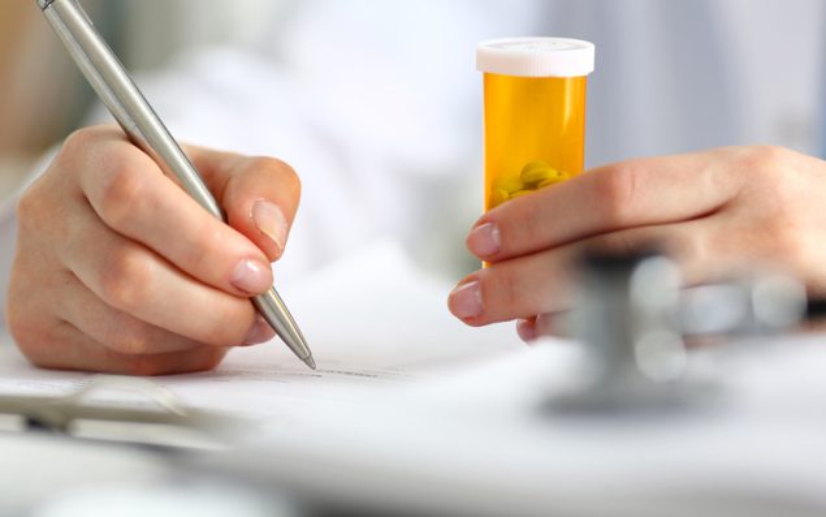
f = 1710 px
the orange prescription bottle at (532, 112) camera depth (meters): 0.496
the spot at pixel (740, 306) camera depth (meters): 0.373
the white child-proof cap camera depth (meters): 0.484
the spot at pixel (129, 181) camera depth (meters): 0.480
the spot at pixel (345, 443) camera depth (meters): 0.328
